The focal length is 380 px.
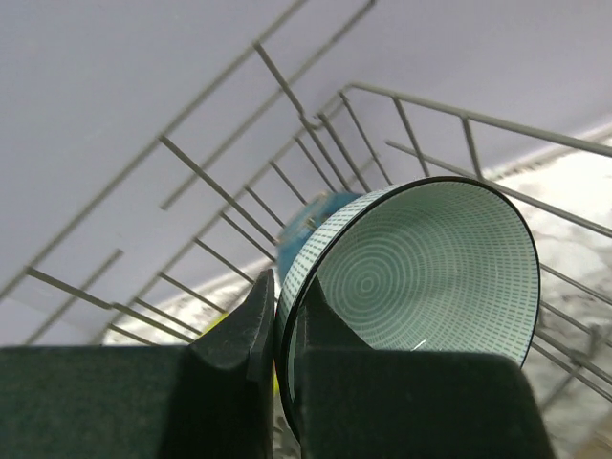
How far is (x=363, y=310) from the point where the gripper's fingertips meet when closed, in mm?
40

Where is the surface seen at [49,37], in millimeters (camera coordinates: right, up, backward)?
(-203, 153, -289)

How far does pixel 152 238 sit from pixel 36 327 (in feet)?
0.814

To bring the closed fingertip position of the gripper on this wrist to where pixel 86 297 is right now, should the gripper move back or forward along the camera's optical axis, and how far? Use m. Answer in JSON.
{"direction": "forward", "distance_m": 0.115}

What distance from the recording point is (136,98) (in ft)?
1.082

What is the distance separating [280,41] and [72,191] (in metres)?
0.272

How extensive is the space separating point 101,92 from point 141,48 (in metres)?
0.057

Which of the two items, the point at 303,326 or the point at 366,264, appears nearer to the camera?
the point at 303,326

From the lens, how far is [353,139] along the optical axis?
367mm

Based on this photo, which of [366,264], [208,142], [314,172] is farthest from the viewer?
[314,172]

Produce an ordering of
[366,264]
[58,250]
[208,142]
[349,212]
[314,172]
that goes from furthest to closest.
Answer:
[58,250] → [314,172] → [208,142] → [366,264] → [349,212]

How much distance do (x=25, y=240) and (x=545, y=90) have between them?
23.02 inches

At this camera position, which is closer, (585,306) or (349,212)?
(349,212)

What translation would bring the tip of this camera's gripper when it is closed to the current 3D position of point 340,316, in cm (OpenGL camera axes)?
(2.1, -1.7, -1.5)

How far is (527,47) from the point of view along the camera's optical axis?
319 mm

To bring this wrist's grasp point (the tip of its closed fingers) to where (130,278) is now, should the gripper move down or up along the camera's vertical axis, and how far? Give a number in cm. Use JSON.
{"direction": "down", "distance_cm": 4.2}

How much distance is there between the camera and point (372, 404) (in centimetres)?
3.1

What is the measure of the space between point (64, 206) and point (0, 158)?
7.2cm

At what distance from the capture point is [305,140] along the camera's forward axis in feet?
1.170

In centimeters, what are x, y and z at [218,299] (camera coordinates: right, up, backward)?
(-11.9, -8.7, -49.3)

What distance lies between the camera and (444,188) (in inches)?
5.37

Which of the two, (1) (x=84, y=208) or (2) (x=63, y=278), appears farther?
(2) (x=63, y=278)

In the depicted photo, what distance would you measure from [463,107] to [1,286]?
1.984ft

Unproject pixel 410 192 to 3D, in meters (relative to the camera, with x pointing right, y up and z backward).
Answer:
(0.036, 0.015, -0.134)

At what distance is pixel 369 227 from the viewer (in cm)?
15.1

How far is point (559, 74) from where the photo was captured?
337 mm

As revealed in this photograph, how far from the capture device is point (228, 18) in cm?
28.8
